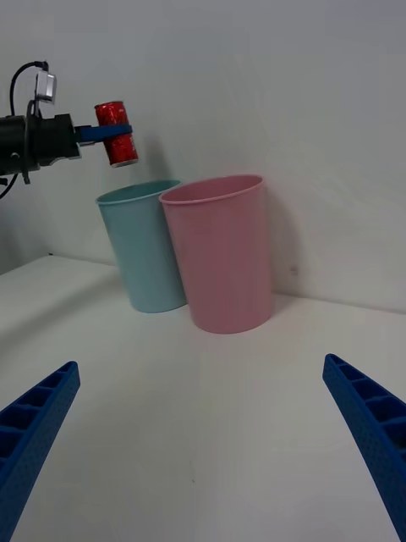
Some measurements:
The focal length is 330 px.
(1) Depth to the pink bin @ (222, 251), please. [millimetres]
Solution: Approximately 470 mm.
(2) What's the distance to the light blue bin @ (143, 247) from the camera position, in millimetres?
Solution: It's 572 mm away.
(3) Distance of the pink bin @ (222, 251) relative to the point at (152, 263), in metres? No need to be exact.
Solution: Just about 0.17 m.
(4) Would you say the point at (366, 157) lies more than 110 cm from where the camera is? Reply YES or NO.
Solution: NO
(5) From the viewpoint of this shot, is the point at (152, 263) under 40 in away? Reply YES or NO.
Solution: YES
